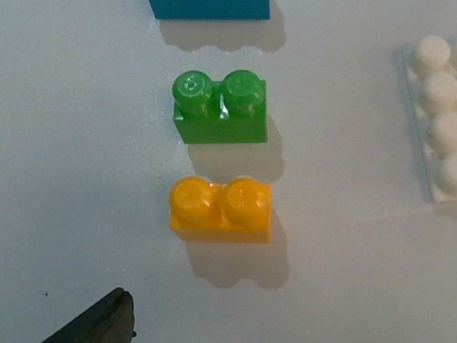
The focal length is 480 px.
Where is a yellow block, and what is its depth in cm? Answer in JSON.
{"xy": [207, 211], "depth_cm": 28.2}
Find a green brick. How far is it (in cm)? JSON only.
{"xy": [216, 112], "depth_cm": 31.4}
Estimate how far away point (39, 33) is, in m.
0.39
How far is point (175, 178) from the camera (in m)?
0.35
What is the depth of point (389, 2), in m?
0.40
